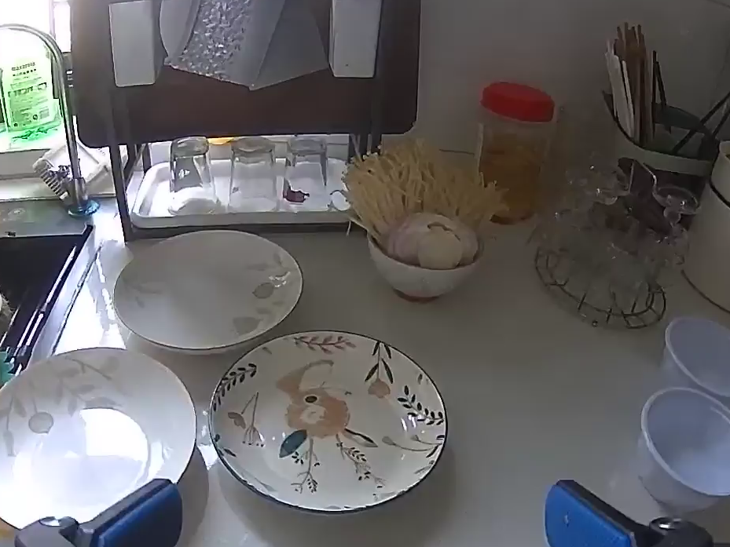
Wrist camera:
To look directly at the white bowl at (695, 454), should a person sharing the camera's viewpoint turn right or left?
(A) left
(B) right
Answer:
B
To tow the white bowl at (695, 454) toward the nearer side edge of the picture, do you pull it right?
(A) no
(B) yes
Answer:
B
